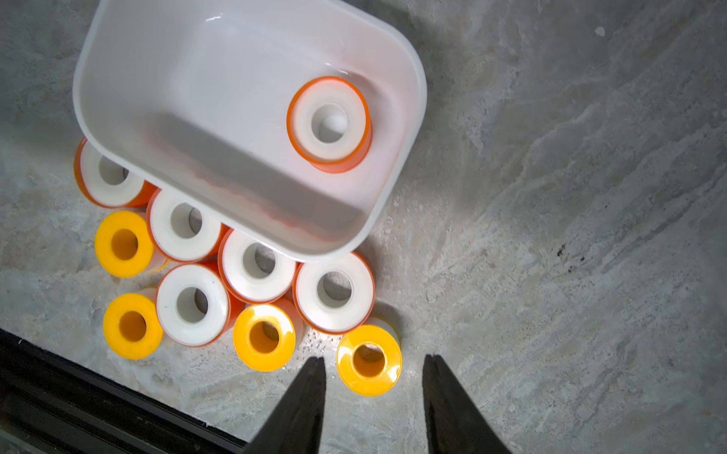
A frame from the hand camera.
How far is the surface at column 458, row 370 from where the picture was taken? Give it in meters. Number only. 0.24
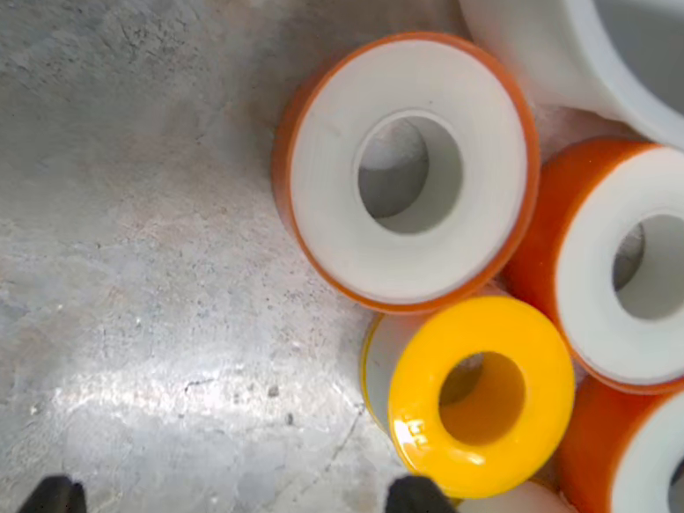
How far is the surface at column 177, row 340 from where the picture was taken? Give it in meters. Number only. 0.18
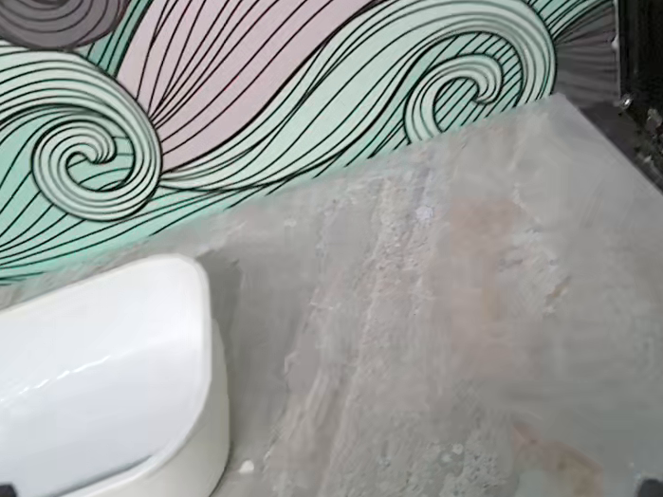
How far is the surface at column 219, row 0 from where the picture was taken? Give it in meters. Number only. 0.50
